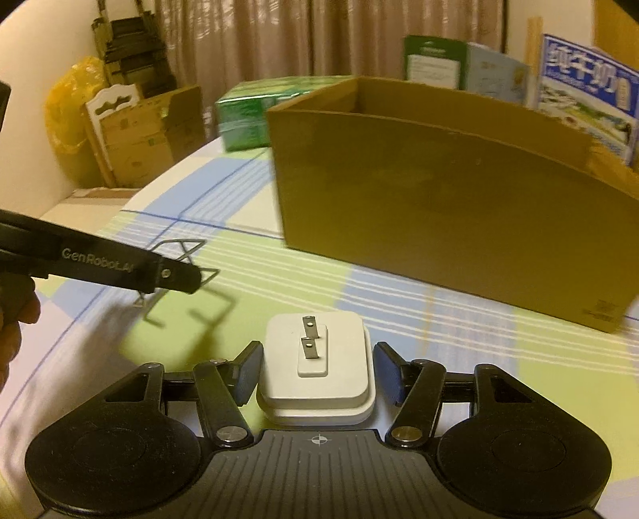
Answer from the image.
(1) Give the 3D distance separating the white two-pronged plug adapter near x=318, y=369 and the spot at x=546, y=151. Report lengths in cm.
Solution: 38 cm
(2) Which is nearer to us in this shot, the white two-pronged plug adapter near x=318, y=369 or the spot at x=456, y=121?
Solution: the white two-pronged plug adapter near x=318, y=369
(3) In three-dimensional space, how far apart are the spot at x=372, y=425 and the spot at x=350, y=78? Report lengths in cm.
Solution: 36 cm
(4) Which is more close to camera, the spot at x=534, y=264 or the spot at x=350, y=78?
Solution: the spot at x=534, y=264
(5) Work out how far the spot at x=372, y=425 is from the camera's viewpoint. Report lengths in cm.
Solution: 15 cm
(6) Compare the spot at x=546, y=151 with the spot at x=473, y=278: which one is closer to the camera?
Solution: the spot at x=473, y=278
